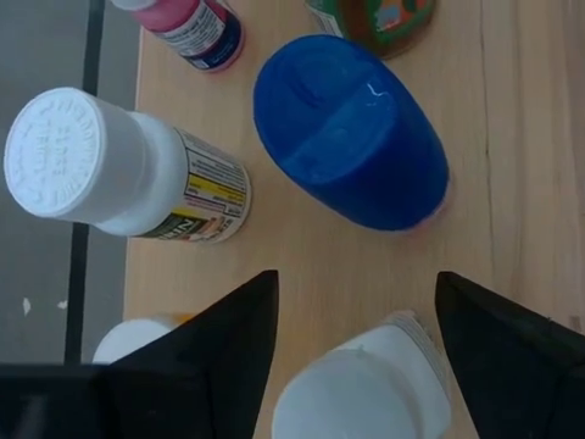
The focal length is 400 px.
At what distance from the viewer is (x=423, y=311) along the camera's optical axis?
174 millimetres

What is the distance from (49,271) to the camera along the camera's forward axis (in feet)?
4.85

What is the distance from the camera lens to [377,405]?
0.319 ft

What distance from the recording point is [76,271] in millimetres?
1431

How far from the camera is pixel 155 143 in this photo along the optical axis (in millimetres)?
153

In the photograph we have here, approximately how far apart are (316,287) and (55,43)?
5.956ft

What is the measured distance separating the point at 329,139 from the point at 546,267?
0.16 metres

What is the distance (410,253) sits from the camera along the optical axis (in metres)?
0.18

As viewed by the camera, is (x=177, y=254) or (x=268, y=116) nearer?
(x=268, y=116)

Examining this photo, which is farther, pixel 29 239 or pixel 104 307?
pixel 29 239

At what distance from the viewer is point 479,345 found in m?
0.08

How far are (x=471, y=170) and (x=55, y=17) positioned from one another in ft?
6.25

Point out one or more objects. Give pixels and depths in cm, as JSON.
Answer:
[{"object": "white-capped bottle", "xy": [357, 393], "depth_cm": 9.9}]

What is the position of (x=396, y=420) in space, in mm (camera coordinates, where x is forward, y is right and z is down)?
(96, 26, 50)

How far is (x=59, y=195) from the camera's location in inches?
5.24

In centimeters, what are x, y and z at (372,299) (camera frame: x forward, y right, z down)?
(18.3, 3.8, 3.8)

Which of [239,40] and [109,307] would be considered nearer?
[239,40]

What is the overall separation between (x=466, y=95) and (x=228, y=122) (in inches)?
4.96
